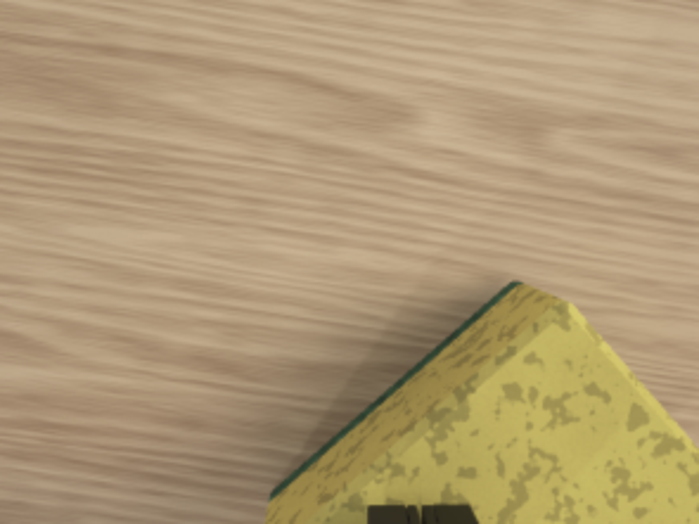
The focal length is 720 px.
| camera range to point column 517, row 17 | 18 centimeters |
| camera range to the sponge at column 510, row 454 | 15 centimeters |
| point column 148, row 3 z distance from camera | 18 centimeters |
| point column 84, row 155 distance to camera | 18 centimeters |
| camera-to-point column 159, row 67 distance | 18 centimeters |
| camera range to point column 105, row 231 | 18 centimeters |
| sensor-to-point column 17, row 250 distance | 18 centimeters |
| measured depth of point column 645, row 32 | 18 centimeters |
